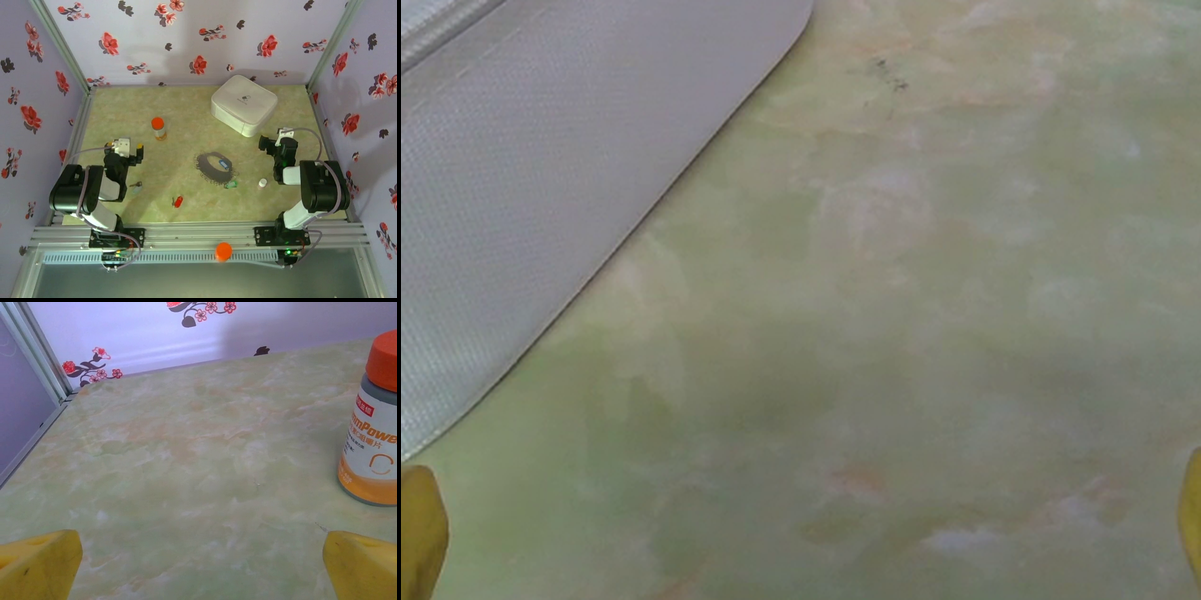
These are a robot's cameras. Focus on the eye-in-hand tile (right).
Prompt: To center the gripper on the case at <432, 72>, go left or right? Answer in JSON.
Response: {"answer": "left"}

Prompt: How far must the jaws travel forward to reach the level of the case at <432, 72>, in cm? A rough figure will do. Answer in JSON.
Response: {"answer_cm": 6}

